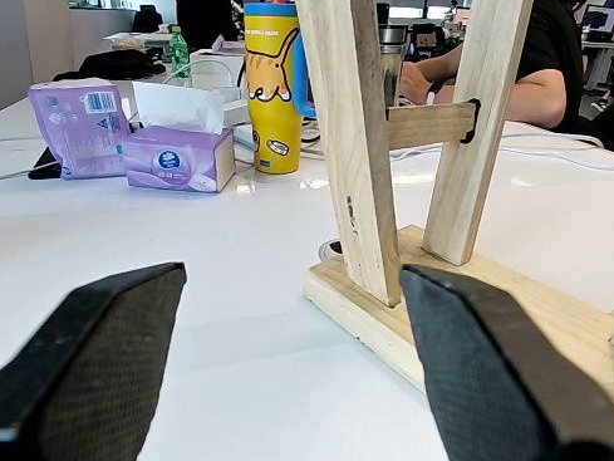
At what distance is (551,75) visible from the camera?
87.4 centimetres

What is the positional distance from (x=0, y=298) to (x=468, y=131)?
37.7cm

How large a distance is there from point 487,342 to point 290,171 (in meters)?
0.51

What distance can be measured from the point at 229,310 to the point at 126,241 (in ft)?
0.51

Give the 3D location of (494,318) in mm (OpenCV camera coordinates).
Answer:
(32, 15, 67)

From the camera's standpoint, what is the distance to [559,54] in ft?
3.05

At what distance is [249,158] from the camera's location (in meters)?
0.61

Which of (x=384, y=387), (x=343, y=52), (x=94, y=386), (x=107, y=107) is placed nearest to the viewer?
(x=94, y=386)

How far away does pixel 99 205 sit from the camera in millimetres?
441

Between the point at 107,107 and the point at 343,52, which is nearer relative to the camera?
the point at 343,52

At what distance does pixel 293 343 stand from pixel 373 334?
5.6 centimetres

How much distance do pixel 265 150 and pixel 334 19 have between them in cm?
36.5

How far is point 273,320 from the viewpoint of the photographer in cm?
28.0

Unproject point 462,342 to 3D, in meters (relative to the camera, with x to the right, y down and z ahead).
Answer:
(0.028, 0.020, 0.069)

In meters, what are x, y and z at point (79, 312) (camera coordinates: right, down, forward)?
(-0.040, 0.014, 0.064)

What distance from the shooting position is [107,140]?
48.8 centimetres

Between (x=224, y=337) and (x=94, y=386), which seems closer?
(x=94, y=386)

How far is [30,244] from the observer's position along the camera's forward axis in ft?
1.17

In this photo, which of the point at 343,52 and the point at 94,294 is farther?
the point at 343,52

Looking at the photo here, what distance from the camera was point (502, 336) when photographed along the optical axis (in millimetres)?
63

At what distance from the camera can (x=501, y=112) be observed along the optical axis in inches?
10.81

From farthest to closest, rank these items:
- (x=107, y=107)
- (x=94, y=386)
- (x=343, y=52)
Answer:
(x=107, y=107) > (x=343, y=52) > (x=94, y=386)
